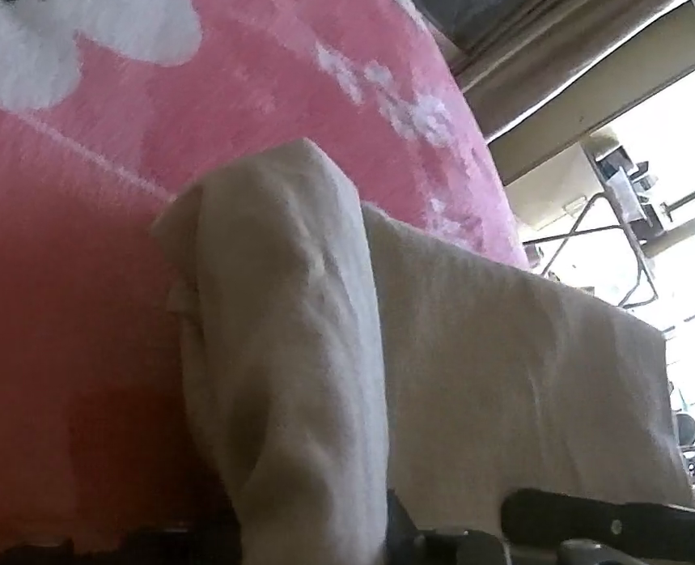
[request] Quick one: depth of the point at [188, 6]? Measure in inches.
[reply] 11.2 in
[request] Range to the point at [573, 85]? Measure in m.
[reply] 1.810 m
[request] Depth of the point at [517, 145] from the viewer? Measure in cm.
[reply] 197.5 cm
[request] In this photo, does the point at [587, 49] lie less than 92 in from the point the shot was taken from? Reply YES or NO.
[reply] YES
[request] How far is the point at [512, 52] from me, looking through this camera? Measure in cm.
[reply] 162.8 cm
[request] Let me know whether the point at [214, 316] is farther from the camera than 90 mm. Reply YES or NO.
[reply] YES
